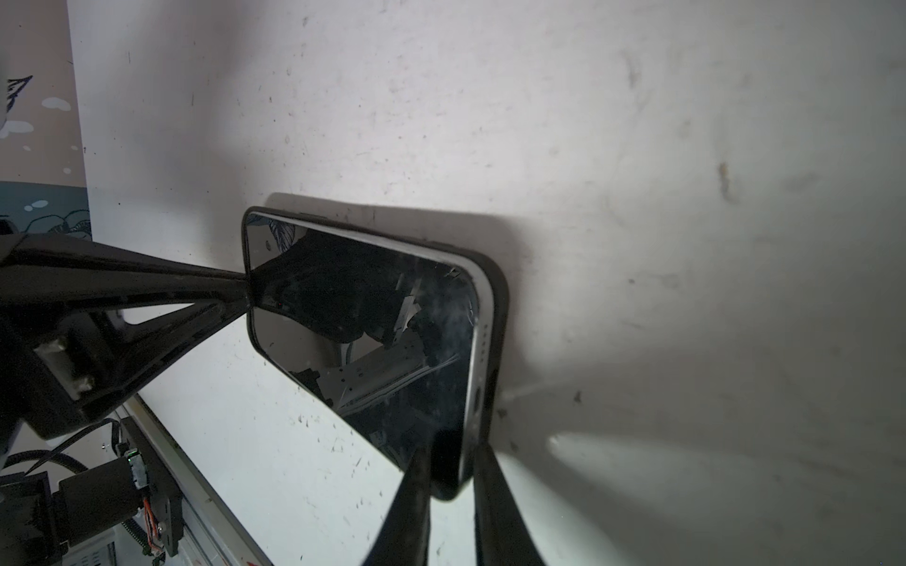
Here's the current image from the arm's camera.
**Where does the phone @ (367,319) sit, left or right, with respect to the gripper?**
left

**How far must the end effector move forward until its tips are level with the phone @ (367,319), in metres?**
0.031 m

